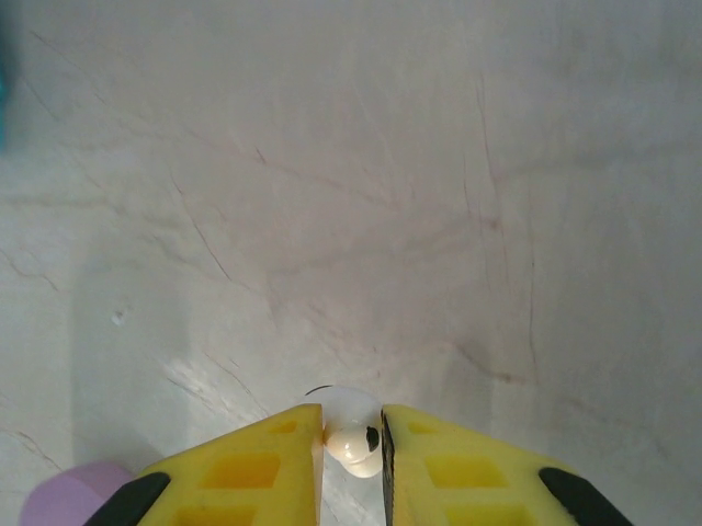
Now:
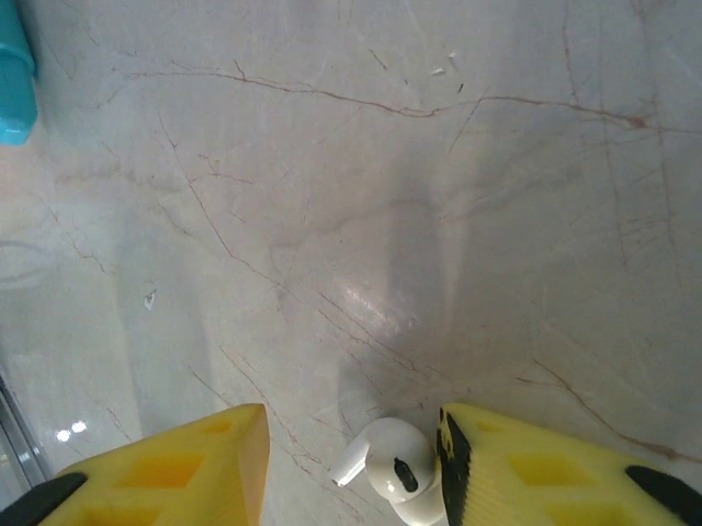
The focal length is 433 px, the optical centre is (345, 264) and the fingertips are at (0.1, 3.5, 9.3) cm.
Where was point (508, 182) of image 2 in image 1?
[435, 247]
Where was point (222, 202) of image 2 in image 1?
[226, 239]
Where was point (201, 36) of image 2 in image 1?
[227, 125]
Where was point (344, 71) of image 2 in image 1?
[342, 172]
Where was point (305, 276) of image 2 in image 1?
[298, 294]
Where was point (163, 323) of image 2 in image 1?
[135, 335]
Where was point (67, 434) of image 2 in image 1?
out of view
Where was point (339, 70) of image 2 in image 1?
[339, 170]
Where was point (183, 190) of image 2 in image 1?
[185, 226]
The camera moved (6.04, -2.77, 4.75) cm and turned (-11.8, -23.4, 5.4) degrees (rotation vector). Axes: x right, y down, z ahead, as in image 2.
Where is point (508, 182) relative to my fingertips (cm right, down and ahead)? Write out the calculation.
Match in image 1: (435, 247)
Lens distortion: small
With the camera's turn undone = (435, 247) rotated by (11.8, 23.4, -5.4) degrees = (650, 121)
Disparity in x = 650 - 508 = 142 px
Pixels from centre = 650 - 345 = 305 px
Depth = (focal length × move right - pixels from centre × move ahead) / disparity = (433 × 6.04 - 305 × 4.75) / 142 = (2615.32 - 1448.75) / 142 = 1166.57 / 142 = 8.2 cm
Right of the camera = (x - centre x) × depth / focal length = (508 - 345) × 8.2 / 433 = 3.1 cm
Down from the camera = (y - centre y) × depth / focal length = (182 - 264) × 8.2 / 433 = -1.6 cm
Offset = (right, down, depth) - fingertips = (3.1, -1.6, 8.2) - (0.1, 3.5, 9.3) = (3.0, -5.1, -1.1) cm
If I closed now, would that point be between the fingertips? no
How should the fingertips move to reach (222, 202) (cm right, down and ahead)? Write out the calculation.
Match in image 1: (226, 239)
Lens distortion: small
With the camera's turn undone = (226, 239) rotated by (11.8, 23.4, -5.4) degrees = (399, 151)
Disparity in x = 399 - 222 = 177 px
Pixels from centre = 399 - 345 = 54 px
Depth = (focal length × move right - pixels from centre × move ahead) / disparity = (433 × 6.04 - 54 × 4.75) / 177 = (2615.32 - 256.5) / 177 = 2358.82 / 177 = 13.3 cm
Right of the camera = (x - centre x) × depth / focal length = (222 - 345) × 13.3 / 433 = -3.8 cm
Down from the camera = (y - centre y) × depth / focal length = (202 - 264) × 13.3 / 433 = -1.9 cm
Offset = (right, down, depth) - fingertips = (-3.8, -1.9, 13.3) - (0.1, 3.5, 9.3) = (-3.9, -5.4, 4.0) cm
If I closed now, would that point be between the fingertips? no
